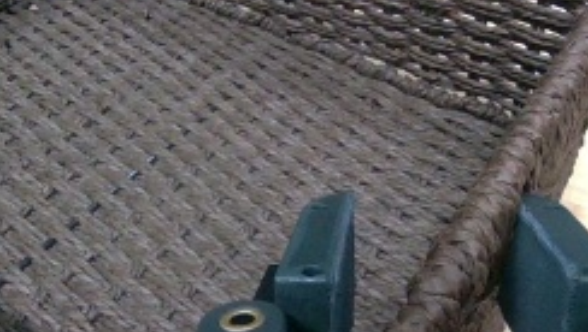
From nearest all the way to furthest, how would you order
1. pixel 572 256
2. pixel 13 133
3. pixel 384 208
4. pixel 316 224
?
1. pixel 572 256
2. pixel 316 224
3. pixel 384 208
4. pixel 13 133

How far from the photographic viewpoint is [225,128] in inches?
11.06

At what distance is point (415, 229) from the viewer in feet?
0.723

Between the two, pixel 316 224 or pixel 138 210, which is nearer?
pixel 316 224

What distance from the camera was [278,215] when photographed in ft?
0.776

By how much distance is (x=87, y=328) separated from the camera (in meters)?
0.209

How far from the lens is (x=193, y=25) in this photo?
13.87 inches

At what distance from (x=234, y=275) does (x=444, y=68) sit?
5.74 inches

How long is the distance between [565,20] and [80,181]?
0.230 m

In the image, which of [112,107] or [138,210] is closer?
[138,210]

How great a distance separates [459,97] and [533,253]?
20.1 cm

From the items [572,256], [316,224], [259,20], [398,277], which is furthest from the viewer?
[259,20]

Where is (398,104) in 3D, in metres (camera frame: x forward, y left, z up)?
(0.276, -0.056, 0.032)

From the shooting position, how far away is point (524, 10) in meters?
0.218

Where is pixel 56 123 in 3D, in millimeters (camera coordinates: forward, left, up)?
(299, 122, 21)

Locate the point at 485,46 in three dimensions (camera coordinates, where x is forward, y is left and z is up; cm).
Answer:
(24.0, -9.0, 5.6)

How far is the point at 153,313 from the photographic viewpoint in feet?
0.688

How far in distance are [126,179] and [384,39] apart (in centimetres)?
14.8

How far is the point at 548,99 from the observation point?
8.8 cm

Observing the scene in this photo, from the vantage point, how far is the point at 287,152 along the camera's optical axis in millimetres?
263

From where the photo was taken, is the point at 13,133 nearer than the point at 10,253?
No

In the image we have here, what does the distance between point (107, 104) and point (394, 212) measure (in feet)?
0.562

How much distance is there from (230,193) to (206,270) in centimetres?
4.2
